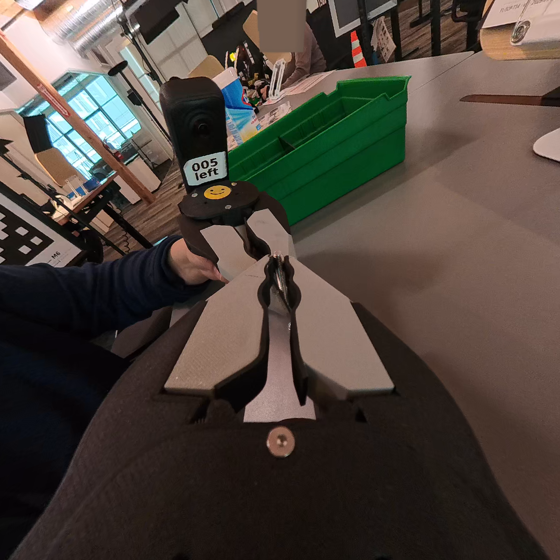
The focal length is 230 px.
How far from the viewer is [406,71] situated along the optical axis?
0.618m

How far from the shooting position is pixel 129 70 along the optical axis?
4945 mm

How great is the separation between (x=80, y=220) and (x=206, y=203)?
2.055m

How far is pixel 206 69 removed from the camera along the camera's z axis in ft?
4.427

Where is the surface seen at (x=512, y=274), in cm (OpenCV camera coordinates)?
(18.5, -0.5, 18.7)

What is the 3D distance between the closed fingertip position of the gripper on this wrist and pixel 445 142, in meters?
0.357

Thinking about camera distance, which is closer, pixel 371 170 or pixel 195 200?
pixel 195 200

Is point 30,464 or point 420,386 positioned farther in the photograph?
point 30,464

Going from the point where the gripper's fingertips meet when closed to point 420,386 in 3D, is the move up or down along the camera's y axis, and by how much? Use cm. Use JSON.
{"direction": "down", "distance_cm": 4.4}

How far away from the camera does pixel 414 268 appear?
0.755ft

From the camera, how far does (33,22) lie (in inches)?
145.34

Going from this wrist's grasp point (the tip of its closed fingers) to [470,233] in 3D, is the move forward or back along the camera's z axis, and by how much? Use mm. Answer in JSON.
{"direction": "forward", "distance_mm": 74}

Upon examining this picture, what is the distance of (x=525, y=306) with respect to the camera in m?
0.169

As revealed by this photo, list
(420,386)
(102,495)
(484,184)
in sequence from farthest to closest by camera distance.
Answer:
(484,184) > (420,386) > (102,495)

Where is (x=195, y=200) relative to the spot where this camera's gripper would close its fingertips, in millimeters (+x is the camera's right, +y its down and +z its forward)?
(-78, -60, 65)

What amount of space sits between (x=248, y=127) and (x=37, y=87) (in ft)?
16.427

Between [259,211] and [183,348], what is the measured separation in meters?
0.158

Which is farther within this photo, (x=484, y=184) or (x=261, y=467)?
(x=484, y=184)

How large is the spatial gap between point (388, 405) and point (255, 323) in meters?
0.047

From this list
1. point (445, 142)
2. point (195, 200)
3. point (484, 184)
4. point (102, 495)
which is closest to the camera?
point (102, 495)

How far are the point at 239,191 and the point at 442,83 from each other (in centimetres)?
53.9

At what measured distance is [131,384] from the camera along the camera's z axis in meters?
0.065

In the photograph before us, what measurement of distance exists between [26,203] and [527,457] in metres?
1.079

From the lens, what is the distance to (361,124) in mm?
300

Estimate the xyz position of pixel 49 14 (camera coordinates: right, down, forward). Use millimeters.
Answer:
(-3679, -4242, 3753)

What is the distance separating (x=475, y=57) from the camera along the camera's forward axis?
48.0 centimetres

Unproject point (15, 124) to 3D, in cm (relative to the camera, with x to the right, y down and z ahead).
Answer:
(-447.1, -262.1, 397.3)
